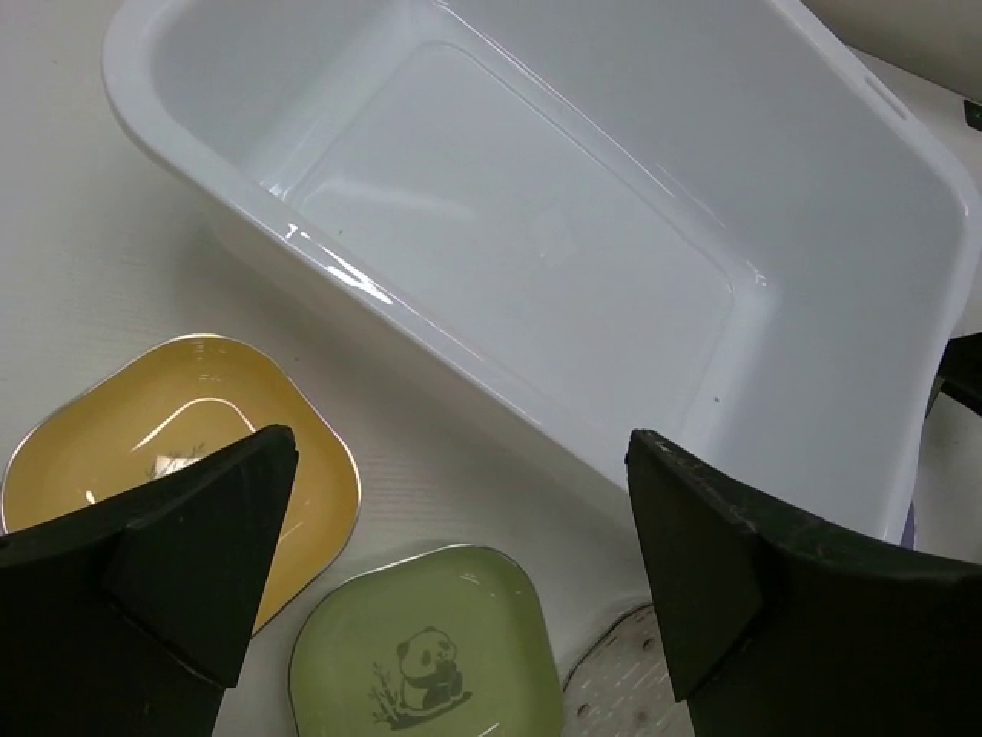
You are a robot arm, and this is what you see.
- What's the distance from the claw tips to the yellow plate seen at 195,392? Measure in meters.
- About 0.233 m from the yellow plate seen at 195,392.
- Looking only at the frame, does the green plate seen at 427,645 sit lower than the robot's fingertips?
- Yes.
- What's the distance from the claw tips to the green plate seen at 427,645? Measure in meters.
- About 0.250 m from the green plate seen at 427,645.
